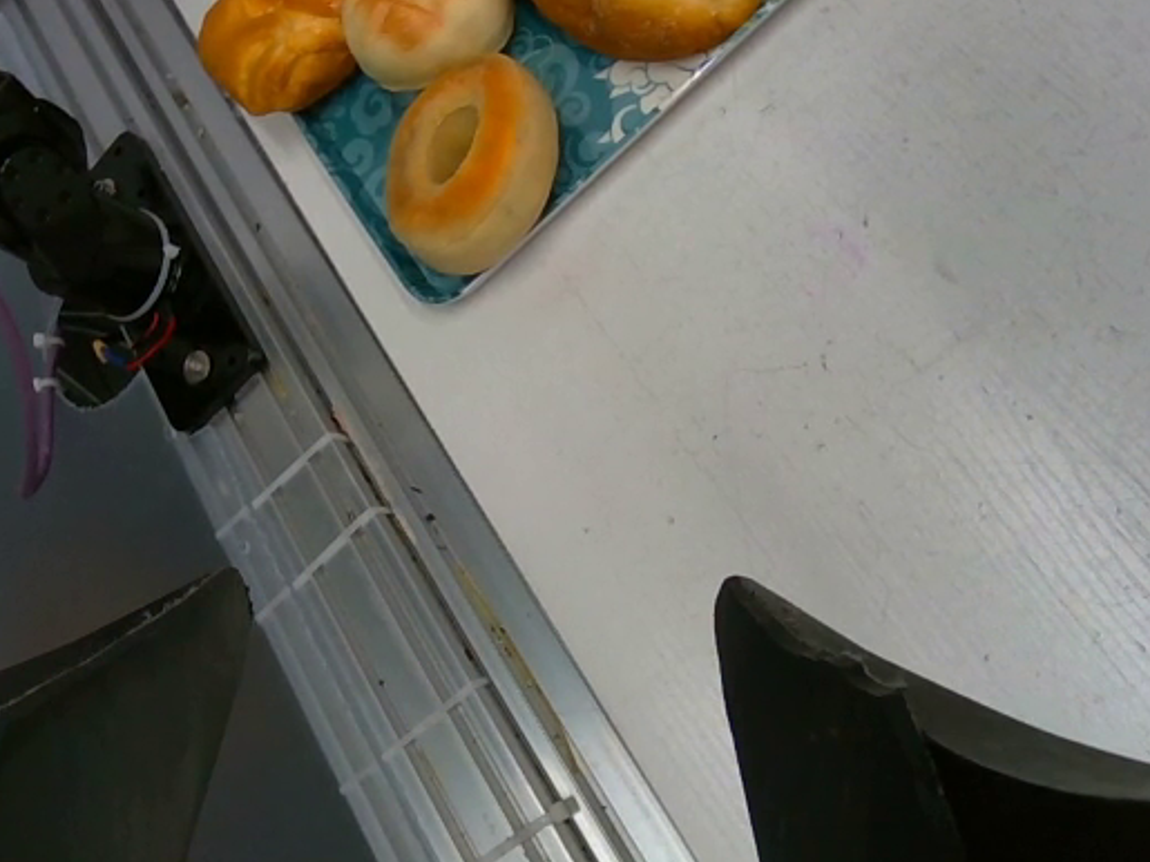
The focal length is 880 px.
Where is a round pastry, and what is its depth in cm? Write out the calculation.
Pixel: (478, 137)
Edges: (407, 246), (537, 84)
Size in the image = √((537 − 407)² + (246 − 84)²) = 208 px
Actual size ≈ 8.7 cm
Distance = focal length × actual size ÷ size in the image = 880 × 8.7 ÷ 208 = 36.8 cm
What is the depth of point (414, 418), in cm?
43.7
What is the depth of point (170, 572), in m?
0.494
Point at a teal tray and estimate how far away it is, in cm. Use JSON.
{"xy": [612, 101], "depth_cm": 39.3}
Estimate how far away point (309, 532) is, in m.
0.455
